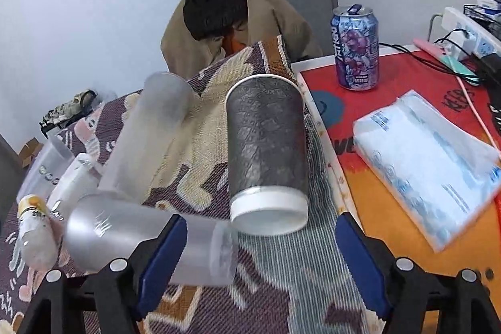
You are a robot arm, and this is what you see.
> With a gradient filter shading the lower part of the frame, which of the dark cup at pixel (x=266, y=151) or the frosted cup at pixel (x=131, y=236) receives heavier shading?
the frosted cup
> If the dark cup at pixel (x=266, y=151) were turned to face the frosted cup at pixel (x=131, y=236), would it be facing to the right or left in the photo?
left
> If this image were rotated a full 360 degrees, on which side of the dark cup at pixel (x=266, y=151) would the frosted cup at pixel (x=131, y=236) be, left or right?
left
